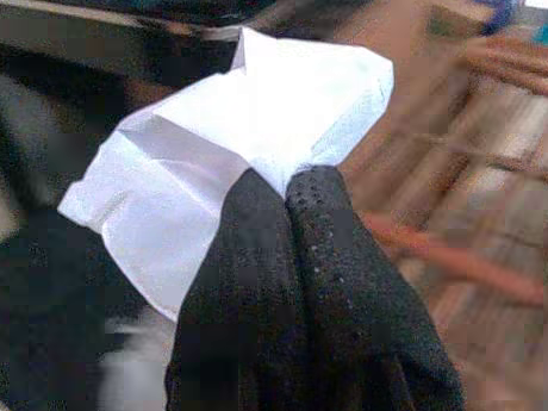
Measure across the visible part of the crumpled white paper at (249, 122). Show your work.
True span ≈ 7.8 cm
Edge pixels: (112, 256), (331, 44)
Apparent span = √((331 - 112)² + (256 - 44)²) = 305 px
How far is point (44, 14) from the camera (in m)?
0.490
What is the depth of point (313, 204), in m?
0.079
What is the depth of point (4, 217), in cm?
100.8
